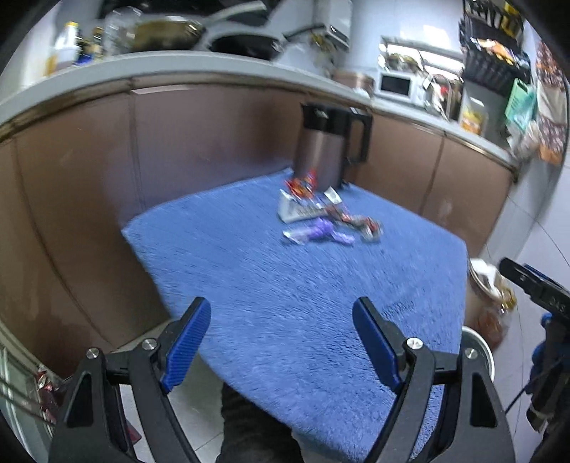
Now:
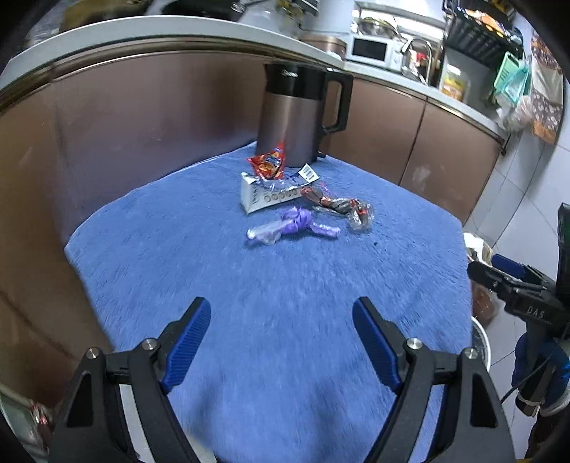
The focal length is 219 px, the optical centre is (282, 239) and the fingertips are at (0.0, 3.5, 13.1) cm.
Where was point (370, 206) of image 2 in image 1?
[381, 224]
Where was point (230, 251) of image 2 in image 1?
[269, 246]
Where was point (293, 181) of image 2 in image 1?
[321, 201]
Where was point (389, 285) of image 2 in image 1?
[390, 280]
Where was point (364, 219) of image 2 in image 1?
[375, 233]
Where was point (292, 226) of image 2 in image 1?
[318, 233]
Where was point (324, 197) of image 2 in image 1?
[343, 214]
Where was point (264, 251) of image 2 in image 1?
[295, 248]
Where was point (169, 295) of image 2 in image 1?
[221, 269]
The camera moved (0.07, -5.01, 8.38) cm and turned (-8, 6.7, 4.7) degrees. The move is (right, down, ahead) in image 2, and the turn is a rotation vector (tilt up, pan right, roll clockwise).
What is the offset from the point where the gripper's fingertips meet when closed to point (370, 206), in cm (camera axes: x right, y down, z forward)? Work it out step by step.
In image 1: (381, 224)
Lens distortion: too large to triangulate
Estimated depth: about 32.8 cm
Right of the camera: about 14.2 cm
Down from the camera: about -5.3 cm
Offset = (right, down, depth) - fingertips = (14.2, -5.3, 32.8) - (0.0, 3.5, 13.1) = (14.2, -8.8, 19.7) cm
Would closing now pinch that exact spot? no
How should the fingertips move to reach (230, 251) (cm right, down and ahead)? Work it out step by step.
In image 1: (269, 246)
Lens distortion: small
With the camera's turn undone = (269, 246) rotated by (8, -6.7, -4.7) degrees = (242, 217)
Shift in y = 217 - 251 = -34 px
Pixels from centre = 217 - 239 = -22 px
Depth = (focal length * move down - pixels from centre * move ahead) / shift = (219 * (-5.01) - (-22) * 8.38) / (-34) = (-1097.19 - (-184.36)) / (-34) = -912.83 / (-34) = 26.8 cm
Right of the camera = (x - centre x) * depth / focal length = (230 - 282) * 26.8 / 219 = -6.4 cm
Down from the camera = (y - centre y) * depth / focal length = (251 - 239) * 26.8 / 219 = 1.5 cm
Offset = (right, down, depth) - fingertips = (-6.4, 1.5, 26.8) - (0.0, 3.5, 13.1) = (-6.4, -2.0, 13.7) cm
Would closing now pinch that exact spot? no
